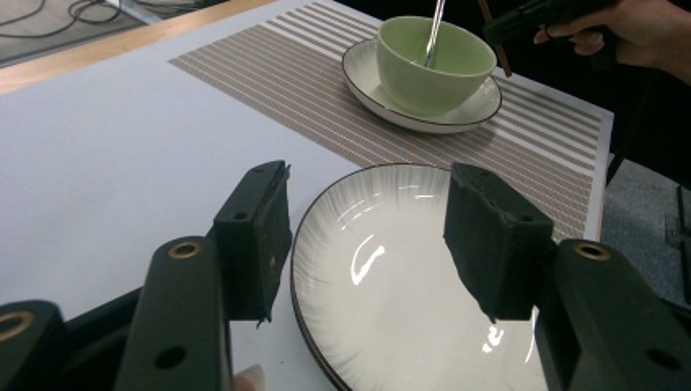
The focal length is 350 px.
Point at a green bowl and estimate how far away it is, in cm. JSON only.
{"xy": [427, 90], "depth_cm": 33.2}
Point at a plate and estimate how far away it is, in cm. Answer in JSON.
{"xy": [400, 333], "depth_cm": 21.2}
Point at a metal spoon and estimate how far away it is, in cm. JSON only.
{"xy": [431, 44], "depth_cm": 39.3}
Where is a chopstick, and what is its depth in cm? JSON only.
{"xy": [504, 67], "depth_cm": 44.1}
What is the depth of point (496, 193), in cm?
8.9
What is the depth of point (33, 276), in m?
0.21
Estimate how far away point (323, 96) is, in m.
0.39
